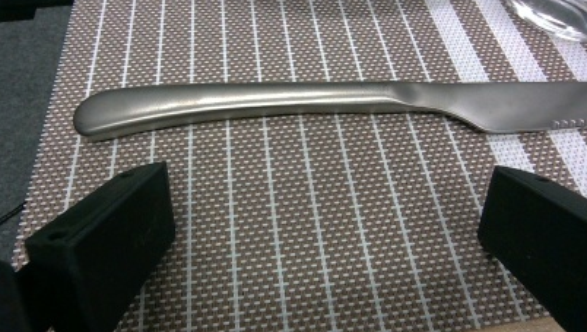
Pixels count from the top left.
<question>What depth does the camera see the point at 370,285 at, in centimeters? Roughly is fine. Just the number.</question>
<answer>9</answer>
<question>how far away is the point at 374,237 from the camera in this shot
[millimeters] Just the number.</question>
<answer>96</answer>
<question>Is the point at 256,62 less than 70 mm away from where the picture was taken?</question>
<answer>no</answer>
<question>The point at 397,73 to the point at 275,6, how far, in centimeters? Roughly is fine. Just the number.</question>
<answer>6</answer>
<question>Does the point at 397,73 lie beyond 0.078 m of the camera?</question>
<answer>yes</answer>
